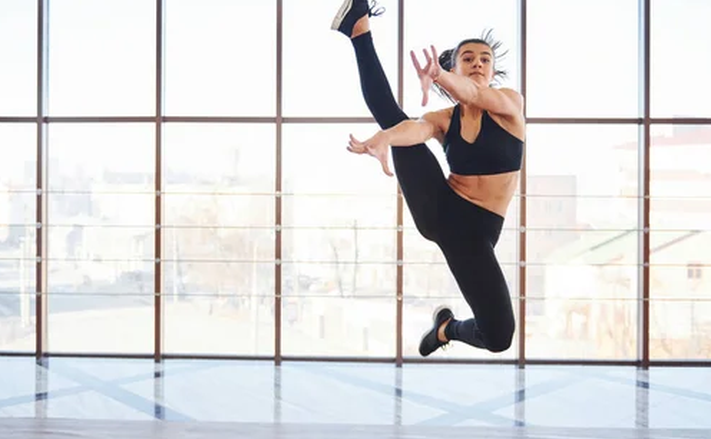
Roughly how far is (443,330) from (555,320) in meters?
2.96

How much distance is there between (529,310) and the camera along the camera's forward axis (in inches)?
225

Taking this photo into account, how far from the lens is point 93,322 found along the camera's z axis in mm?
5889

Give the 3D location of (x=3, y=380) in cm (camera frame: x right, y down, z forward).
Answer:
(-228, 105, 513)

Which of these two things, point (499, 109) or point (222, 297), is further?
point (222, 297)

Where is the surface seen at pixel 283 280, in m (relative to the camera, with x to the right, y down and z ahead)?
(-0.53, 0.44, 5.78)

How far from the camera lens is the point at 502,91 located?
2.73 meters

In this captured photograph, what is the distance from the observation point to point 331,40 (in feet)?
18.8

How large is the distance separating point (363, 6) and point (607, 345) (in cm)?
394

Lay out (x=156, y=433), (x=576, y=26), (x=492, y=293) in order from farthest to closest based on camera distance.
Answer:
1. (x=576, y=26)
2. (x=156, y=433)
3. (x=492, y=293)

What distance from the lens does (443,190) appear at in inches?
106

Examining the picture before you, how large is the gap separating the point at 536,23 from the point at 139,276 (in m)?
3.41

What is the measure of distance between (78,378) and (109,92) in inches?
80.4

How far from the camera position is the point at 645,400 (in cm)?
477

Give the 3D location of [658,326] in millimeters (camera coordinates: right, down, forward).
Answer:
(2201, 775, 5740)

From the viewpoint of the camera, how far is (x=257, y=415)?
14.3 ft

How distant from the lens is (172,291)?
5.82 m

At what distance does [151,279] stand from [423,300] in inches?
78.7

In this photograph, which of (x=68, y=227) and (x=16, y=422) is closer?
(x=16, y=422)

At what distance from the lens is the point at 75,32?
5.79 meters

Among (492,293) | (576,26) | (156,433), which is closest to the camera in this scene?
(492,293)

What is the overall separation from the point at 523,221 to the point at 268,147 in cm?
191

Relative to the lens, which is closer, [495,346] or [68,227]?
[495,346]
